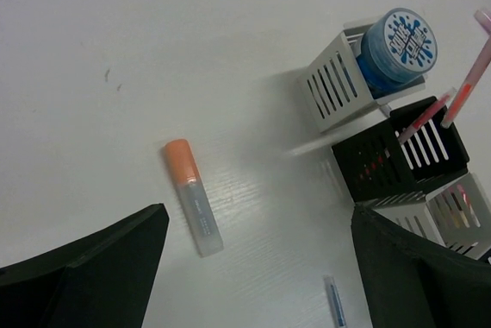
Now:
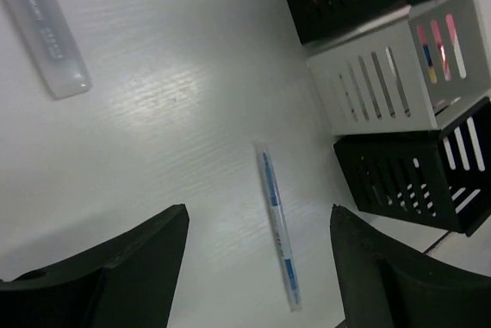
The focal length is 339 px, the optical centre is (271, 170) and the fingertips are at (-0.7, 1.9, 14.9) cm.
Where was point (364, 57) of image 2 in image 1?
[400, 219]
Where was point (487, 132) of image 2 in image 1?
out of view
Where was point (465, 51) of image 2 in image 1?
[476, 210]
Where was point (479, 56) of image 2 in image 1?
[486, 214]
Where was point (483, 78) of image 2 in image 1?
out of view
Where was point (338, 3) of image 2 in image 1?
[377, 183]
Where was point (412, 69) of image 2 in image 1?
[430, 230]
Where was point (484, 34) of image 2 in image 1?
[487, 200]
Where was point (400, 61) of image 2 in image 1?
[423, 226]
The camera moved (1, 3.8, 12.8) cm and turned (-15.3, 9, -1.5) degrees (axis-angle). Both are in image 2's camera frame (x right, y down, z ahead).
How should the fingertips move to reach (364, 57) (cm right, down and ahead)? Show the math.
Same point in image 1: (400, 219)
Lens distortion: small
Corrected for the turn = (400, 219) rotated by (15.3, -9, 1.5) degrees = (341, 130)
Shift in y = 130 - 57 = 73 px
Pixels from centre = 130 - 170 = -40 px
Depth = (focal length · move down - pixels from centre · move ahead) / shift = (339 · 3.8 - (-40) · 12.8) / 73 = (1288.2 - (-512)) / 73 = 1800.2 / 73 = 24.7 cm
Right of the camera = (x - centre x) · depth / focal length = (364 - 271) · 24.7 / 339 = 6.8 cm
Down from the camera = (y - centre y) · depth / focal length = (57 - 170) · 24.7 / 339 = -8.2 cm
Offset = (right, down, depth) - fingertips = (6.8, -8.2, 24.7) - (-0.7, 1.9, 14.9) = (7.5, -10.1, 9.8) cm
Between the fingers? no
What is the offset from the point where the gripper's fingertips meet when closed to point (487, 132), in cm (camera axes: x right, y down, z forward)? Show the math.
Same point in image 1: out of view, so can't triangulate
Depth by eye ≈ 26.7 cm
Right of the camera ≈ 17.3 cm
Down from the camera ≈ -3.0 cm
Offset = (right, down, depth) - fingertips = (17.3, -3.0, 26.7) - (-0.7, 1.9, 14.9) = (18.0, -4.9, 11.8) cm
Between the fingers? no
